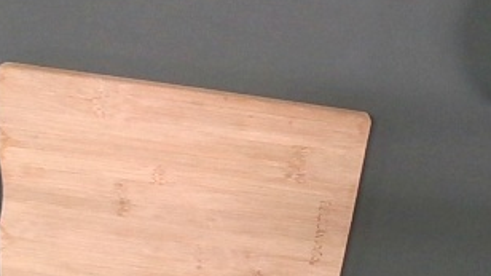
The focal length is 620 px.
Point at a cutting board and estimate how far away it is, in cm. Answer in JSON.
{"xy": [169, 203], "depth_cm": 57.3}
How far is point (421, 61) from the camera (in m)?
0.537
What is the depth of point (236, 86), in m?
0.547
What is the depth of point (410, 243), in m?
0.594
